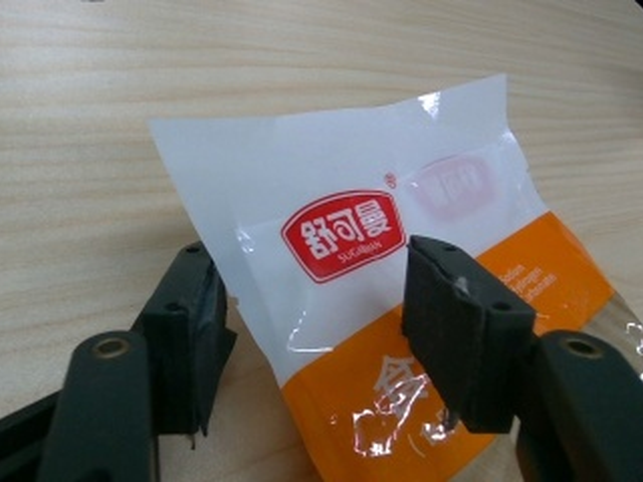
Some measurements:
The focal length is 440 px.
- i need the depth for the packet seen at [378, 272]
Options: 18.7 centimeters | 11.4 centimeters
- 11.4 centimeters
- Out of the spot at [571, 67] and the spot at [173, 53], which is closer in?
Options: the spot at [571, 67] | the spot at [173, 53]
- the spot at [173, 53]
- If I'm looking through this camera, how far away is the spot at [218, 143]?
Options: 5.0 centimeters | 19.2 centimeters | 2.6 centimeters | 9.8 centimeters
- 9.8 centimeters
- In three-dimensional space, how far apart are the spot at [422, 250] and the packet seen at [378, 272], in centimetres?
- 2.2 centimeters.
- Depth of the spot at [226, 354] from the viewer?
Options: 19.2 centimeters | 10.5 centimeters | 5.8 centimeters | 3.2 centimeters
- 10.5 centimeters
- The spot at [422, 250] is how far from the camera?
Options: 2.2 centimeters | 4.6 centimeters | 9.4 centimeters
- 9.4 centimeters
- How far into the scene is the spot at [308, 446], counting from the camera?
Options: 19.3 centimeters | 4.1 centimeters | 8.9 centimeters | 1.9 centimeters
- 8.9 centimeters
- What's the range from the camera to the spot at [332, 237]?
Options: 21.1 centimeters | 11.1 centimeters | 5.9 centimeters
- 11.1 centimeters
